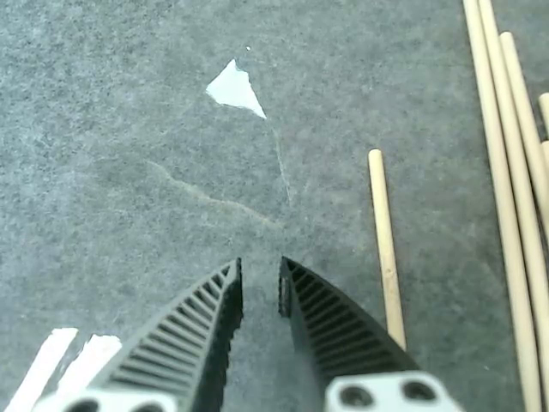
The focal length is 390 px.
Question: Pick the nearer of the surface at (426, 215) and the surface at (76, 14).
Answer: The surface at (426, 215), by the look of it.

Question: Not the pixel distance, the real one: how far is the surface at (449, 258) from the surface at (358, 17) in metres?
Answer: Around 0.115 metres.

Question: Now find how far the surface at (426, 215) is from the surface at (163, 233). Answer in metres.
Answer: I'd say 0.105 metres.

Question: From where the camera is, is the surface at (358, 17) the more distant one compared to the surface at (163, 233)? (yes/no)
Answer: Yes

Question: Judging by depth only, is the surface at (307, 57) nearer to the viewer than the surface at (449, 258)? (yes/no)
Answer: No

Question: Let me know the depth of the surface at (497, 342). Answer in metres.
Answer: Close to 0.140 metres.

